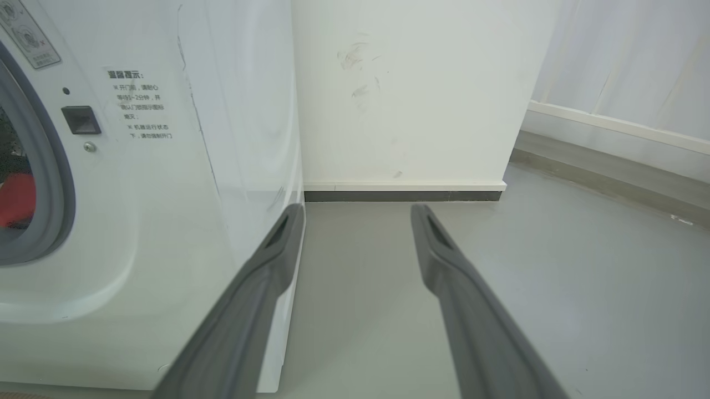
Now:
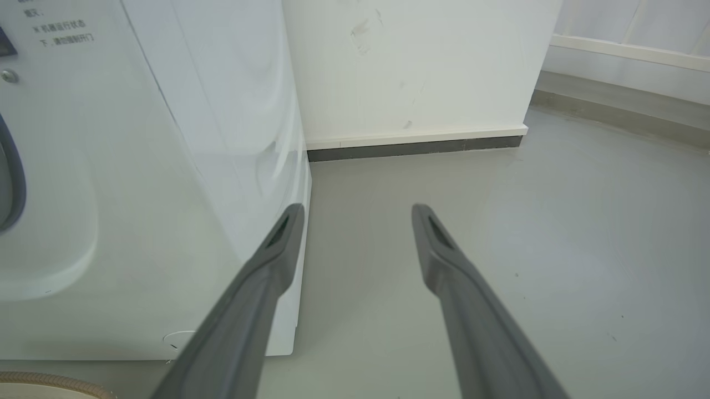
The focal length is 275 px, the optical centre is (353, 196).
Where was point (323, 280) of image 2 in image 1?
[311, 318]
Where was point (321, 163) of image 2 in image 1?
[316, 203]
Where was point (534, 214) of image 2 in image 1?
[510, 266]
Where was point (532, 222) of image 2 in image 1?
[507, 273]
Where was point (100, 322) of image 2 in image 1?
[106, 346]
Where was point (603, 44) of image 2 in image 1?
[575, 112]
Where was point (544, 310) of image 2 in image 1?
hidden
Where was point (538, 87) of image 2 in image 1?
[517, 147]
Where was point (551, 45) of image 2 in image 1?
[530, 110]
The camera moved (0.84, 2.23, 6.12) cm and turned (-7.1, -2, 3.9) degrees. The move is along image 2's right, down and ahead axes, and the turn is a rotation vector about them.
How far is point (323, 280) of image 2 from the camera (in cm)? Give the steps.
Match in image 1: (311, 318)
Lens distortion: small
Without the rotation = (311, 318) rotated by (7.1, 2, -3.9) degrees = (329, 281)
Shift in x = 329 - 323 = 6 px, too small to triangulate
Estimated depth ≈ 56.8 cm
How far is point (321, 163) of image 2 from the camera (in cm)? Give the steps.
Match in image 1: (316, 203)
Lens distortion: small
Without the rotation = (316, 203) rotated by (7.1, 2, -3.9) degrees = (325, 171)
Shift in y = 171 - 163 = 8 px, too small to triangulate
Estimated depth ≈ 90.2 cm
